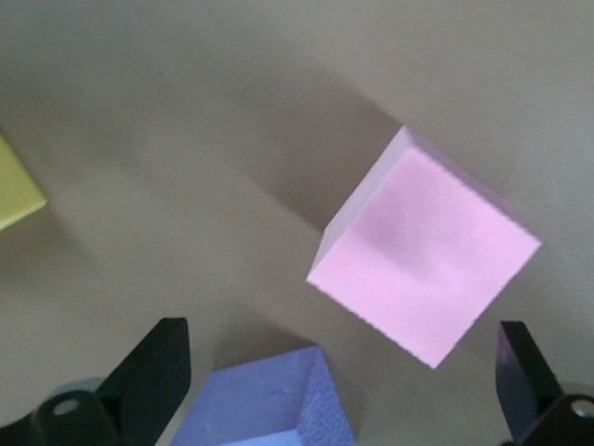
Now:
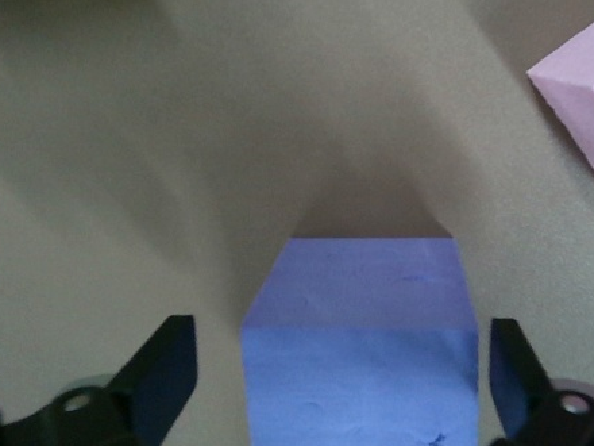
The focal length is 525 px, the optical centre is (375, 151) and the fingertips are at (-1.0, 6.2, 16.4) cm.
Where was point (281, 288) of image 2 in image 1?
[192, 420]
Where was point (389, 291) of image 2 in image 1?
[255, 409]
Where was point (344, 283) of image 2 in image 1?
[233, 406]
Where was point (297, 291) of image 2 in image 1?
[201, 420]
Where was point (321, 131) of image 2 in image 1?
[207, 299]
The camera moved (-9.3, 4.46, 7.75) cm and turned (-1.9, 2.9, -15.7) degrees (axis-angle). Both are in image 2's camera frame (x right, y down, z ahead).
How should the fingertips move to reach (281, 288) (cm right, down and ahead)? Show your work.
Same point in image 1: (192, 420)
Lens distortion: small
With the camera's turn undone = (192, 420) rotated by (1.9, -2.9, 15.7) degrees = (100, 341)
Shift in x = 100 - 281 = -181 px
Pixels from centre = 100 - 375 = -275 px
Depth = (focal length × move right - pixels from centre × move ahead) / shift = (525 × (-9.3) - (-275) × 7.75) / (-181) = (-4882.5 - (-2131.25)) / (-181) = -2751.25 / (-181) = 15.2 cm
Right of the camera = (x - centre x) × depth / focal length = (281 - 375) × 15.2 / 525 = -2.7 cm
Down from the camera = (y - centre y) × depth / focal length = (288 - 151) × 15.2 / 525 = 4.0 cm
From the fingertips = (right, down, depth) - fingertips = (-2.7, 4.0, 15.2) - (-1.0, 6.2, 16.4) = (-1.7, -2.2, -1.2) cm
If I closed now, would that point be between the fingertips? no
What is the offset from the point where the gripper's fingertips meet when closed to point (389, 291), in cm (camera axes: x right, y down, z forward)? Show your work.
Same point in image 1: (255, 409)
Lens distortion: small
With the camera's turn undone = (255, 409) rotated by (1.9, -2.9, 15.7) degrees = (165, 346)
Shift in x = 165 - 389 = -224 px
Pixels from centre = 165 - 375 = -210 px
Depth = (focal length × move right - pixels from centre × move ahead) / shift = (525 × (-9.3) - (-210) × 7.75) / (-224) = (-4882.5 - (-1627.5)) / (-224) = -3255 / (-224) = 14.5 cm
Right of the camera = (x - centre x) × depth / focal length = (389 - 375) × 14.5 / 525 = 0.4 cm
Down from the camera = (y - centre y) × depth / focal length = (291 - 151) × 14.5 / 525 = 3.9 cm
From the fingertips = (right, down, depth) - fingertips = (0.4, 3.9, 14.5) - (-1.0, 6.2, 16.4) = (1.4, -2.3, -1.9) cm
If I closed now, would that point be between the fingertips? no
